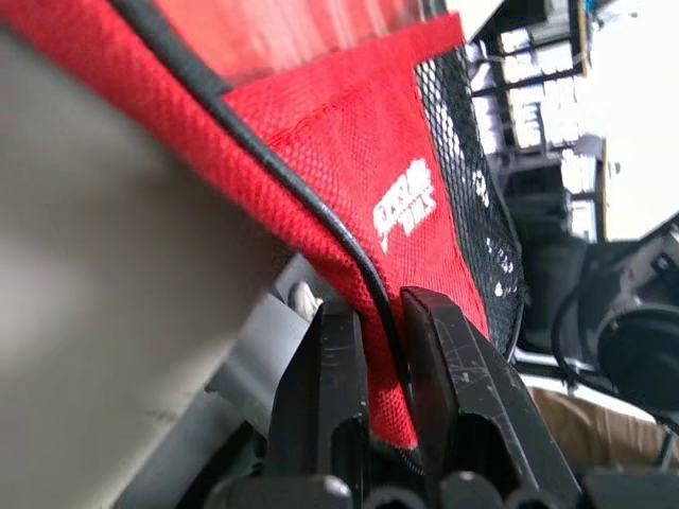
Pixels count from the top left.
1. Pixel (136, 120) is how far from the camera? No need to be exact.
7 cm
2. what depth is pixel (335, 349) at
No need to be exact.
7 cm
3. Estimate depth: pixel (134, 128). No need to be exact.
8 cm
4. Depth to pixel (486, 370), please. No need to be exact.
7 cm
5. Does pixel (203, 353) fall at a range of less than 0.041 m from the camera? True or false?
False
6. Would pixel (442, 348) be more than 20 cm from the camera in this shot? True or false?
False
